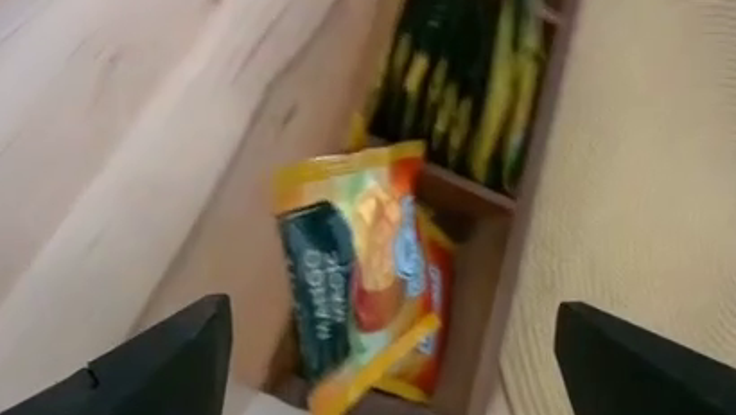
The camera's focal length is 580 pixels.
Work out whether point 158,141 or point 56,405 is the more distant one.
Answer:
point 158,141
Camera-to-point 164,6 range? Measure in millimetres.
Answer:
approximately 209 mm
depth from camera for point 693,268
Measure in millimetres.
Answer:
approximately 318 mm
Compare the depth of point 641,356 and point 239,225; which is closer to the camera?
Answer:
point 641,356
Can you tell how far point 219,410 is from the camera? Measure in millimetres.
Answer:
approximately 97 mm
